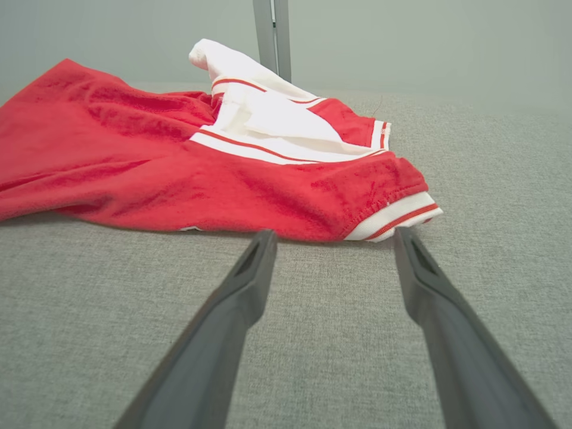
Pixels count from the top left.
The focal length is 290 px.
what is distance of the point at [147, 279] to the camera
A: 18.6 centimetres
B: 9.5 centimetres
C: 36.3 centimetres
A
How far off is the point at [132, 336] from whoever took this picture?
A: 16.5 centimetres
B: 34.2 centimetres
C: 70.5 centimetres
A
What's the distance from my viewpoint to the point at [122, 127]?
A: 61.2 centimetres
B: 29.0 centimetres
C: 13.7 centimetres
B
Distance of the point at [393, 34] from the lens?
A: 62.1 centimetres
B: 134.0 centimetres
A
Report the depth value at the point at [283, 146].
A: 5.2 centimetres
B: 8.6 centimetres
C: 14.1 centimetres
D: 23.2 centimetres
D
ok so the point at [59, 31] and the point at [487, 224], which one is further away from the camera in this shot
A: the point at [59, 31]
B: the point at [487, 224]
A
